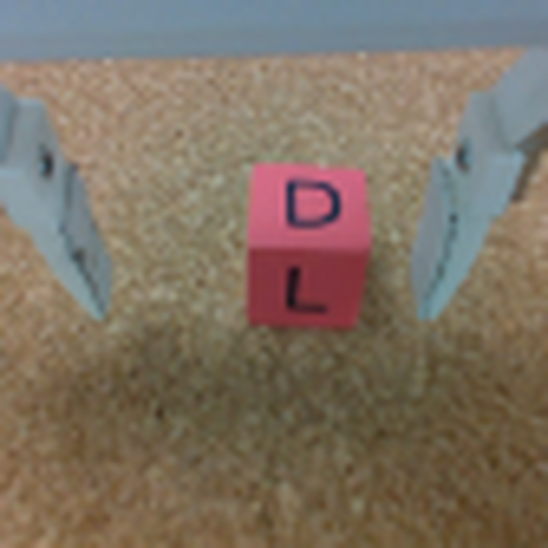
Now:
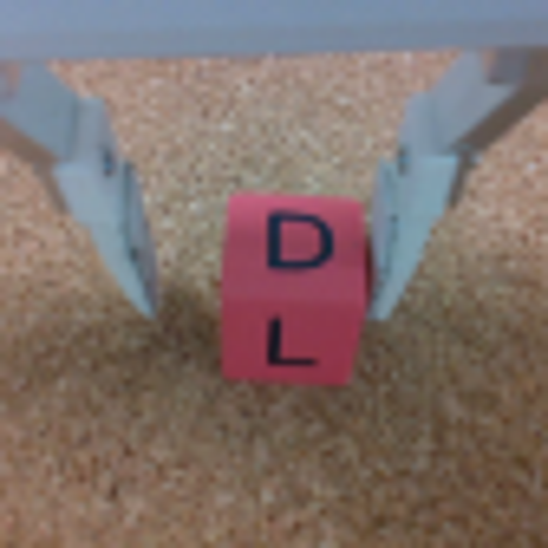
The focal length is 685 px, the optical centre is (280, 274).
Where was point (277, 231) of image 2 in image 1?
[293, 196]
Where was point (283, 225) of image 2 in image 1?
[299, 191]
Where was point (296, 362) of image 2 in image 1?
[311, 306]
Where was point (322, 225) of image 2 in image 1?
[332, 190]
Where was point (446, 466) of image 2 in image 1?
[439, 392]
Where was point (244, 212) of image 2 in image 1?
[266, 179]
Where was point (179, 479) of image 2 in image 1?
[214, 403]
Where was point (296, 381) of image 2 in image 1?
[310, 325]
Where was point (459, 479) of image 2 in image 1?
[449, 401]
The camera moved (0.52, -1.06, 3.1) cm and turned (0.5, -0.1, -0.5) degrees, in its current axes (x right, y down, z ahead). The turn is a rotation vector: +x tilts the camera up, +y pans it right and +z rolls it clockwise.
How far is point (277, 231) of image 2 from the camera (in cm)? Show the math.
Match in image 1: (293, 196)
Lens distortion: small
Without the rotation = (293, 196) rotated by (-0.5, 0.1, 0.5) degrees = (295, 202)
Shift in y = 202 - 231 = -29 px
Pixels from centre = 202 - 274 = -72 px
Depth = (focal length * move down - pixels from centre * move ahead) / shift = (685 * (-1.06) - (-72) * 3.1) / (-29) = (-726.1 - (-223.2)) / (-29) = -502.9 / (-29) = 17.3 cm
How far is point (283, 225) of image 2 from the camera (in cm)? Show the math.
Match in image 1: (299, 191)
Lens distortion: small
Without the rotation = (299, 191) rotated by (-0.5, 0.1, 0.5) degrees = (301, 197)
Shift in y = 197 - 225 = -28 px
Pixels from centre = 197 - 274 = -77 px
Depth = (focal length * move down - pixels from centre * move ahead) / shift = (685 * (-1.06) - (-77) * 3.1) / (-28) = (-726.1 - (-238.7)) / (-28) = -487.4 / (-28) = 17.4 cm
